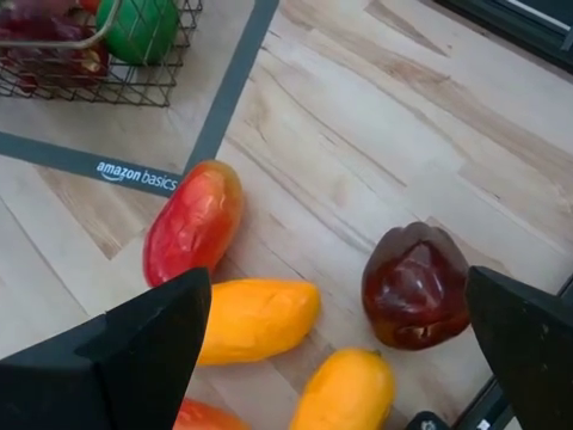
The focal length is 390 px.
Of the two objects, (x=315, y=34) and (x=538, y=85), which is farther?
(x=315, y=34)

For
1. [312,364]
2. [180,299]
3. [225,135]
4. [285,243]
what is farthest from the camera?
[225,135]

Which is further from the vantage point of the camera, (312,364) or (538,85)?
(538,85)

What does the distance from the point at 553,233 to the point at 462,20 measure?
0.222m

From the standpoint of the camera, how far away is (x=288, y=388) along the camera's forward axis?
0.294m

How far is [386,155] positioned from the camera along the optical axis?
34.2 cm

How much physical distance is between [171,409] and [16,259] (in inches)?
14.93

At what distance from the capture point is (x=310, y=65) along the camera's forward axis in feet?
1.278

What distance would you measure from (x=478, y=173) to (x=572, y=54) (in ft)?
0.430

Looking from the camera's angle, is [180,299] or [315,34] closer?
[180,299]

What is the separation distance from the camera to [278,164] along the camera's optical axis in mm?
360

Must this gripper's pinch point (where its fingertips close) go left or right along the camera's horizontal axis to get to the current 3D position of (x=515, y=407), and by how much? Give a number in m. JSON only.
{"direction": "right", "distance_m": 0.036}

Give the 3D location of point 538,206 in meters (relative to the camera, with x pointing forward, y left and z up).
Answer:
(0.301, -0.202, 0.007)

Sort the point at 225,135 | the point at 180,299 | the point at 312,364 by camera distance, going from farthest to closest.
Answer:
1. the point at 225,135
2. the point at 312,364
3. the point at 180,299

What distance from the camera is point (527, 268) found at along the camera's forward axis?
28.8cm

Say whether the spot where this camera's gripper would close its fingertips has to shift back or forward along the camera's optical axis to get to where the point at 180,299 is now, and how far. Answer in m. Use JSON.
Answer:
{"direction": "back", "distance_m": 0.023}

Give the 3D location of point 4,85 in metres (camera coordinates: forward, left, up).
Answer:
(0.465, 0.328, 0.151)

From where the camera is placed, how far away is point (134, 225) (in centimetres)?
36.8

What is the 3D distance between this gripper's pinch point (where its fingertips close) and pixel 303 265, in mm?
217

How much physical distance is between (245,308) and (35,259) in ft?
0.776

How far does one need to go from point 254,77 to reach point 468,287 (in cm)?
34.5

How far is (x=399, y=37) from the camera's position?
14.98 inches

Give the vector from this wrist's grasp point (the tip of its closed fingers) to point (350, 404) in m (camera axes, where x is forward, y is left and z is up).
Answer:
(0.133, -0.025, -0.099)

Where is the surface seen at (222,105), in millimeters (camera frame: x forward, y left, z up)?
(394, 64, 109)

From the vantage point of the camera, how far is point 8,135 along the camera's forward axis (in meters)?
0.438

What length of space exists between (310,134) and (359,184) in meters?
0.069

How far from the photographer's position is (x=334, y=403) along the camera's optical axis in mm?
243
